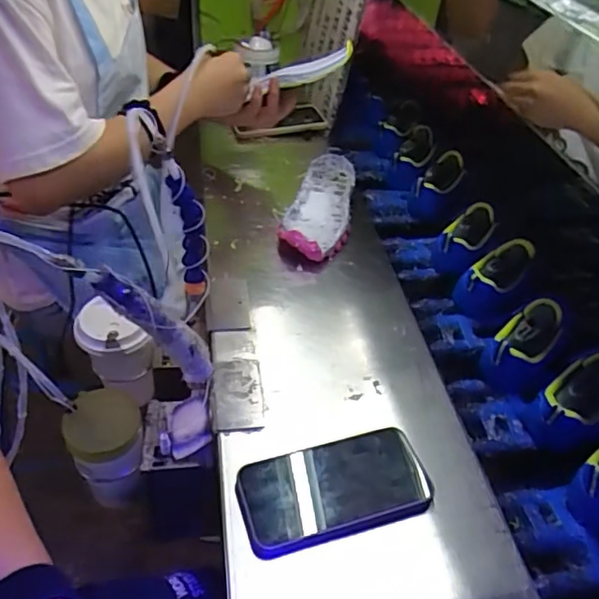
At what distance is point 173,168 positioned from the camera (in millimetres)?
596

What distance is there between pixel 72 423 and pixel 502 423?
456 mm

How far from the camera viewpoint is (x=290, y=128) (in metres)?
1.05

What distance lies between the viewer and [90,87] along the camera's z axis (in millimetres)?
714

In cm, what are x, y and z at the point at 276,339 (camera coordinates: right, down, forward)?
(-2.6, 4.5, 63.6)

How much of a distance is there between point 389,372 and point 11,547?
16.69 inches

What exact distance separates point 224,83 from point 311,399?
0.45 metres

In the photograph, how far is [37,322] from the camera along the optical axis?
2.885 ft

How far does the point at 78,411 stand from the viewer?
1.880 ft

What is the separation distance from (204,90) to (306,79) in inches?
5.83

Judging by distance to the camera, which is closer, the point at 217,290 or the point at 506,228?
the point at 217,290

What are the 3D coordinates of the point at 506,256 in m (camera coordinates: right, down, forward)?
(0.264, -0.055, 0.715)

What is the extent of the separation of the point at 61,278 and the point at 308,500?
49.8 centimetres

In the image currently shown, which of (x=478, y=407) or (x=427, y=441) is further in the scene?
(x=478, y=407)

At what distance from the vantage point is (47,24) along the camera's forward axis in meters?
0.59

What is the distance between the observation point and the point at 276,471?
1.624 ft

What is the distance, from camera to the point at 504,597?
1.464 ft

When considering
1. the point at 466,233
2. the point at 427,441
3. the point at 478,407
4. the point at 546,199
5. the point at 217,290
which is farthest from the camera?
the point at 546,199

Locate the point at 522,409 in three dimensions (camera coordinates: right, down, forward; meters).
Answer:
(0.252, 0.125, 0.636)

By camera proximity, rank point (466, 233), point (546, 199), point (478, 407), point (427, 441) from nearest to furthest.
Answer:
point (427, 441), point (478, 407), point (466, 233), point (546, 199)

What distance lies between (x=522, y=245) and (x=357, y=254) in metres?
0.22

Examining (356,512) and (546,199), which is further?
(546,199)

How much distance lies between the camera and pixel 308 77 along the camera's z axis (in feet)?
2.60
